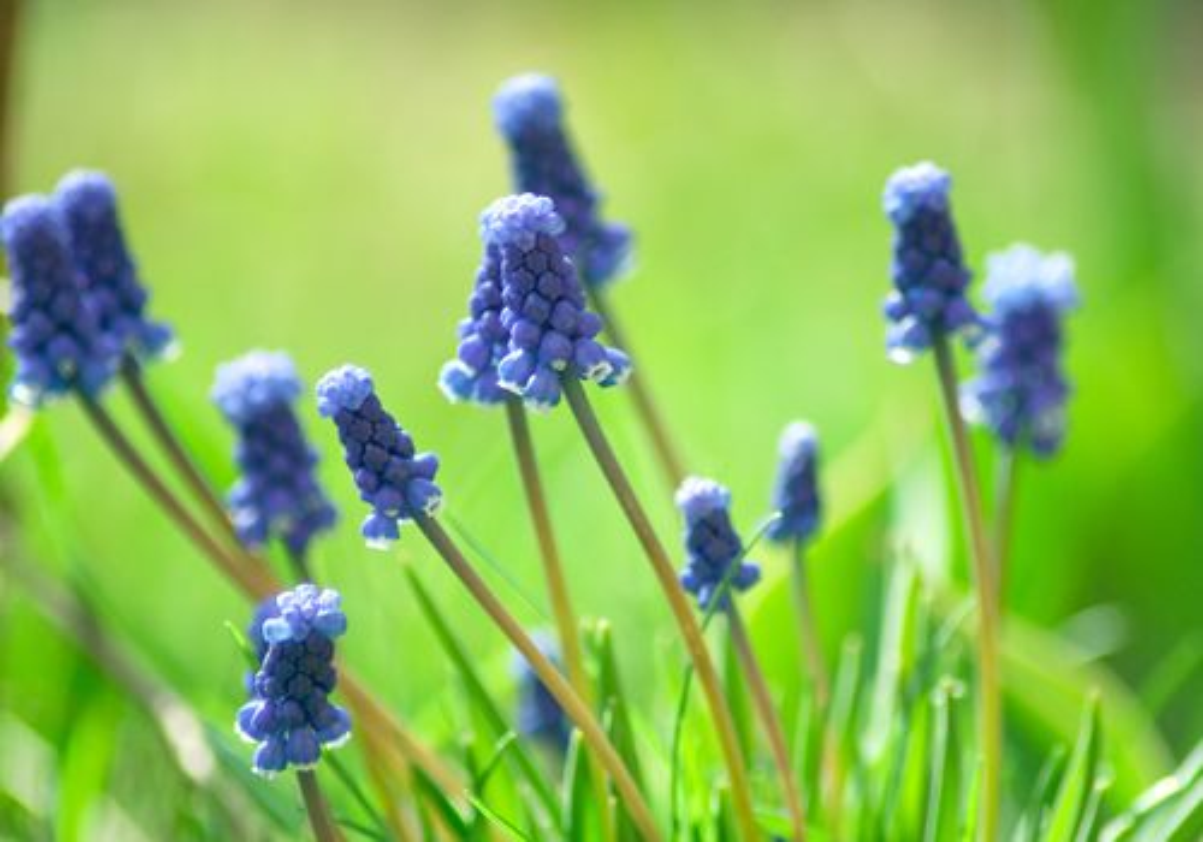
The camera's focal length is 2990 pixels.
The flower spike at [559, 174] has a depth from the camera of 57.3 cm.
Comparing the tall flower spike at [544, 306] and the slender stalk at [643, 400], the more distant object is the slender stalk.
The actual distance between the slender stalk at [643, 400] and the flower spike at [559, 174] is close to 5.6 cm.
